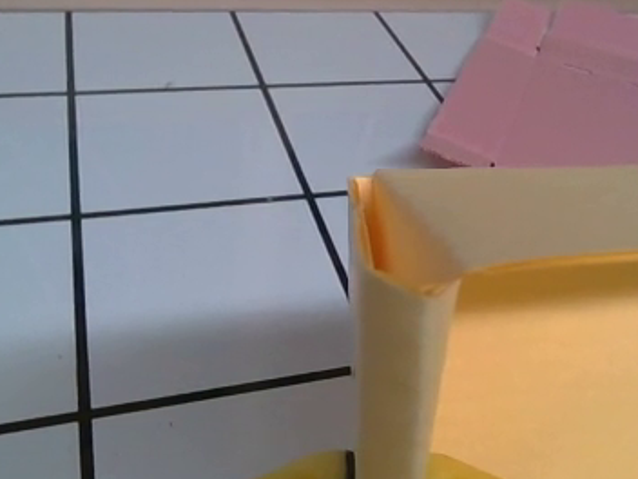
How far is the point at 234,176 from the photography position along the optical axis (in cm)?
33.3

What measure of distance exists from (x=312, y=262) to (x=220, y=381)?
0.070 meters

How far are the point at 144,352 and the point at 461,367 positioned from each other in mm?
174

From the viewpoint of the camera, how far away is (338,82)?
1.353 ft

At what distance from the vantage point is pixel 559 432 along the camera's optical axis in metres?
0.101

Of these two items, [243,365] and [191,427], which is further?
[243,365]

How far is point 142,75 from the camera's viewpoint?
39.6 cm

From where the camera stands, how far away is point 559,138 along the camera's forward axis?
38.8 centimetres

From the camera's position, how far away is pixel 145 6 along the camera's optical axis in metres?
0.490

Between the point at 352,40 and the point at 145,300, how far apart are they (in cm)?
25.4

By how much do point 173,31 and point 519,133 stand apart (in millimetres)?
215

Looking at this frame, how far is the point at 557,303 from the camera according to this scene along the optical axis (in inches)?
3.76

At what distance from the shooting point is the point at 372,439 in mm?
58

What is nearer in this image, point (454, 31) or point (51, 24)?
point (51, 24)

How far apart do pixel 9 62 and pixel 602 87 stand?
0.348 metres

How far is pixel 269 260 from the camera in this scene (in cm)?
29.4

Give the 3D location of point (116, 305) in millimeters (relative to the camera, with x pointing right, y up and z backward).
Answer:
(-73, -24, -267)

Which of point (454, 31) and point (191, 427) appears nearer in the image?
point (191, 427)

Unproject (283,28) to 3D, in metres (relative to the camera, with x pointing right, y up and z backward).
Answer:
(-0.022, 0.135, -0.460)

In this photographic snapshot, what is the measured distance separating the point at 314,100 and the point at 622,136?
6.94 inches

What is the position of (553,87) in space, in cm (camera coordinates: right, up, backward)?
(14.5, 9.4, -43.3)

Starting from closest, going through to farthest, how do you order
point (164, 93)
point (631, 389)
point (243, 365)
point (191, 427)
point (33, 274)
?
point (631, 389)
point (191, 427)
point (243, 365)
point (33, 274)
point (164, 93)

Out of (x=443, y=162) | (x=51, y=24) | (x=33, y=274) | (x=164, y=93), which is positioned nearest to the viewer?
(x=33, y=274)
